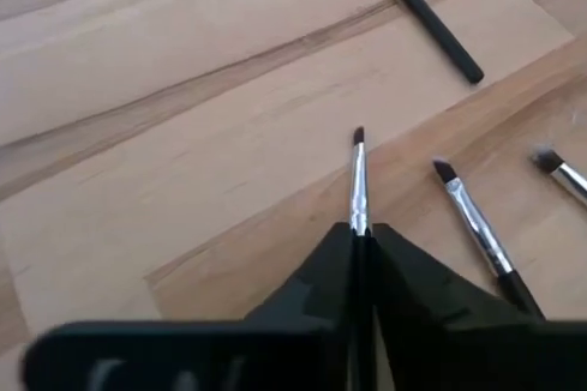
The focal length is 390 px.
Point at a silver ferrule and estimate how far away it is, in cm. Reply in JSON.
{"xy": [359, 226], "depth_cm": 10.2}
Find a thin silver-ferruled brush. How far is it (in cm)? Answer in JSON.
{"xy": [359, 181], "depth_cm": 10.6}
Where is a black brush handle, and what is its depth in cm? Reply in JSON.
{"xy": [429, 19], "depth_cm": 12.5}
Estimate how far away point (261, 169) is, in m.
0.11
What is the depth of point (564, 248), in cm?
10.1
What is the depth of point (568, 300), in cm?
9.6
